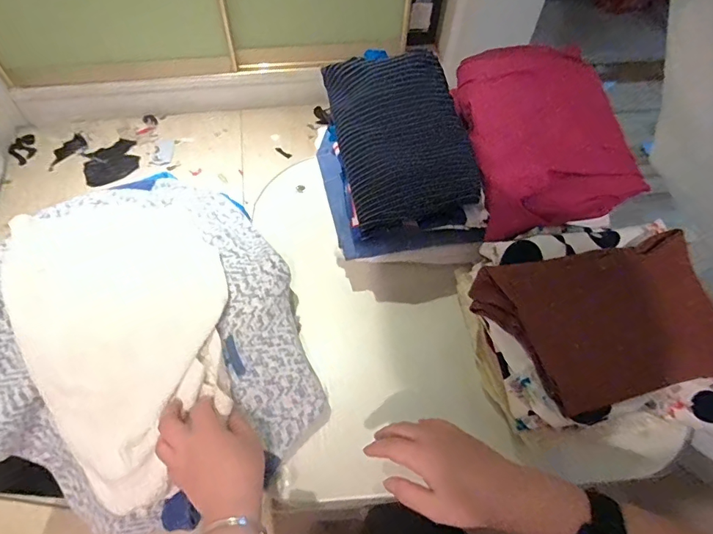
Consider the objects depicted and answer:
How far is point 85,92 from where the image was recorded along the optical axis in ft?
5.137

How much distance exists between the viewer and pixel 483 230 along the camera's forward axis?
586 millimetres

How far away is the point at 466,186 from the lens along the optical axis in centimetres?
55.5

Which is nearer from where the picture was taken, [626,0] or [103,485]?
[103,485]

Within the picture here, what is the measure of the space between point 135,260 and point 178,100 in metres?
1.187

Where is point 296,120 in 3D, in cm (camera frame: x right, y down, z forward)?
(-20.4, -50.0, 153.4)

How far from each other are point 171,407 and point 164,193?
1.096 feet

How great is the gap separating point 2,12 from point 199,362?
1441mm

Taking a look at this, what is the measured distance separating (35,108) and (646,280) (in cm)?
179.2

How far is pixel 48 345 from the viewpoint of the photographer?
1.704ft

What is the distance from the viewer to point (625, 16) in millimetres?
1414

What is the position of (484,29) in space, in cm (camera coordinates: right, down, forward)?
(39.2, -72.7, 137.7)

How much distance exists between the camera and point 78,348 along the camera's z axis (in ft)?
1.744

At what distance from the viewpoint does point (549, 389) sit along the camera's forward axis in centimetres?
45.0

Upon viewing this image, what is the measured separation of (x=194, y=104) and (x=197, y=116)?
69mm

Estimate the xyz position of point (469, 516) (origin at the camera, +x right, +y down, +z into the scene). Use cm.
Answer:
(9.6, 21.2, 38.2)

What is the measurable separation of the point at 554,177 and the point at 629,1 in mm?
1221

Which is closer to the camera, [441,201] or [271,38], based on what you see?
[441,201]

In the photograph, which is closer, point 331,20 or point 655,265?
point 655,265

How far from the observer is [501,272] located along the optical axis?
51.8cm

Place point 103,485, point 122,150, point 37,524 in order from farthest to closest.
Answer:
1. point 122,150
2. point 37,524
3. point 103,485

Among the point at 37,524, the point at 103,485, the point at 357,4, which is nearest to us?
the point at 103,485

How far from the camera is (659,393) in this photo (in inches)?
18.51
